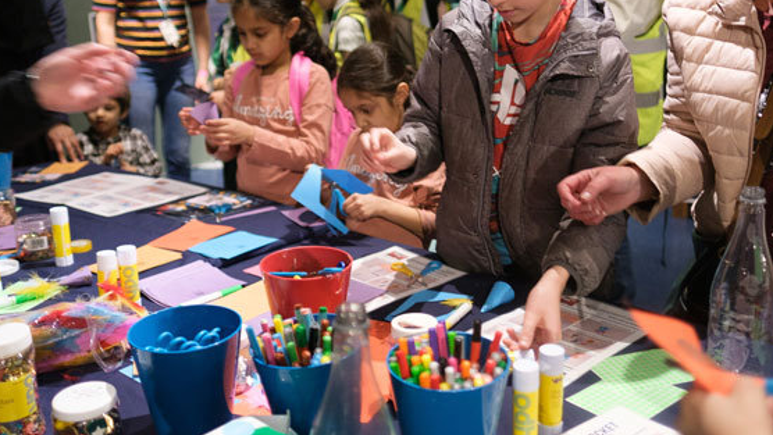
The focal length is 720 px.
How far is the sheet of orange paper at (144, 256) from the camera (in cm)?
185.4
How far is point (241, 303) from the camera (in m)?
1.558
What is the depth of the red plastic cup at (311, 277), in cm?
126.4
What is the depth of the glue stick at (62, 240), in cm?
181.9
